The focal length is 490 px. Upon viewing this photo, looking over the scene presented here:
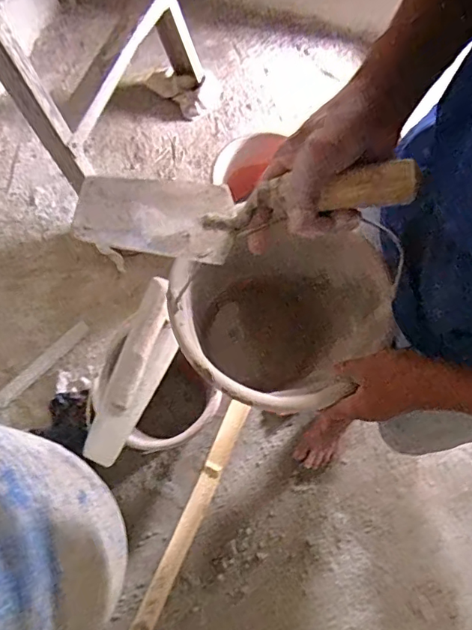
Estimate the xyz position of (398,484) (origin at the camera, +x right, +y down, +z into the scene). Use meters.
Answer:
(0.386, 0.408, 1.142)

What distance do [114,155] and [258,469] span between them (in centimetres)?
97.1

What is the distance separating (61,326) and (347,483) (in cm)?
82.5

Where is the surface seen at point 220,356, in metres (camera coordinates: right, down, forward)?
(-0.022, 0.059, 0.660)

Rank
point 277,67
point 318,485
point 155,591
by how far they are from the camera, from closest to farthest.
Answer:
point 155,591, point 318,485, point 277,67

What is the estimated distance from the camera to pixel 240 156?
128.6 cm

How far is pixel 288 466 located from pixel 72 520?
60.5cm

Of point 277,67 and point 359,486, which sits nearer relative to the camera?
point 359,486

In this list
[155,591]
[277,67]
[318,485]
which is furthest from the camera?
[277,67]

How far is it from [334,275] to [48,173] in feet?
3.642

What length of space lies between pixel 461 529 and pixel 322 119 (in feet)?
3.454

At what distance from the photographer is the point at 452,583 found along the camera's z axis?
1.057m

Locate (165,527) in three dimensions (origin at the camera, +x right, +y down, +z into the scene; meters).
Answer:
(-0.165, 0.502, 1.095)

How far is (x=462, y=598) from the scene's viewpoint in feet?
3.418

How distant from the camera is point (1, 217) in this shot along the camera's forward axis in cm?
137.1

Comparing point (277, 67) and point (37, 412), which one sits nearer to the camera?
point (37, 412)

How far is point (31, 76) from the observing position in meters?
0.958

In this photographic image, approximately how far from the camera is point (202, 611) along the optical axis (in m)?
1.032

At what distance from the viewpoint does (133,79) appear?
5.156 feet

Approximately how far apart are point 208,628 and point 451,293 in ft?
3.097

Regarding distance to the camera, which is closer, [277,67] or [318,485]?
[318,485]

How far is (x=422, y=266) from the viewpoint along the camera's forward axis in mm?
501

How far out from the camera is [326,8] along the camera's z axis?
5.625 feet
